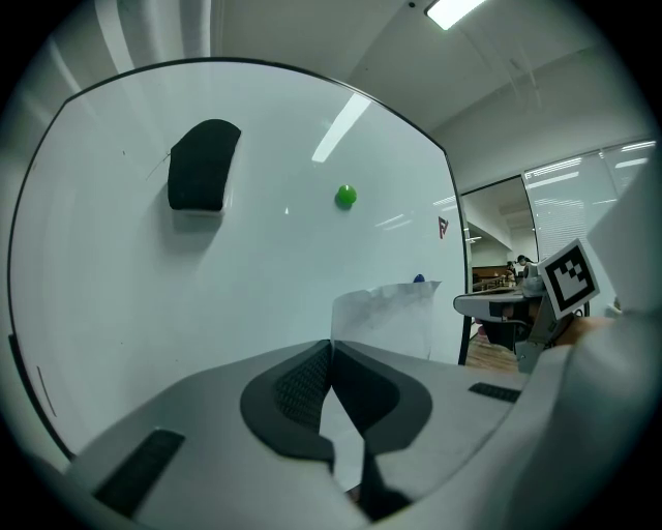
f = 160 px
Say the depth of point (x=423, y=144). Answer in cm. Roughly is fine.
It's 35 centimetres away.
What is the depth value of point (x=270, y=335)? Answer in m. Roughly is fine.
Roughly 0.17 metres.
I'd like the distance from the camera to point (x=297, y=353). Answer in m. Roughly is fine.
About 0.08 metres from the camera.
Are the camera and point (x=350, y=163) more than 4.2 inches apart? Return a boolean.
True
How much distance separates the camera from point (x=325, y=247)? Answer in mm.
Depth: 202 millimetres.
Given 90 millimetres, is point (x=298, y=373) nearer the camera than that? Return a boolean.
True
